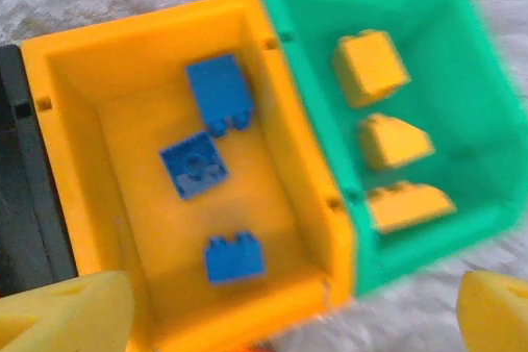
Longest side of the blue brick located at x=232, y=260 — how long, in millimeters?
About 31 mm
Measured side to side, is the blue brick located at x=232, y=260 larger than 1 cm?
Yes
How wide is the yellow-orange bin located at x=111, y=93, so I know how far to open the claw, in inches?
About 4.7 in
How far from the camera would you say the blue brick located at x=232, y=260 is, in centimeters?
About 22.6 cm
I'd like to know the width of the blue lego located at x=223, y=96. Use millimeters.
About 32 mm
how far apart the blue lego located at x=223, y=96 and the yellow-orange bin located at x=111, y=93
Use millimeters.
About 72 mm
